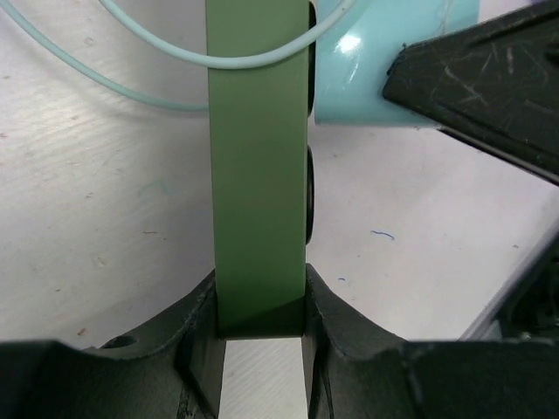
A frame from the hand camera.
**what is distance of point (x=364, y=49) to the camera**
9.2 centimeters

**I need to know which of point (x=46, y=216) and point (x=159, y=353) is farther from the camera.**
Point (x=46, y=216)

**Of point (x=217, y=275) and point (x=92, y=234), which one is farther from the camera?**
Point (x=92, y=234)

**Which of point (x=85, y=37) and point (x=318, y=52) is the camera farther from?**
Point (x=85, y=37)

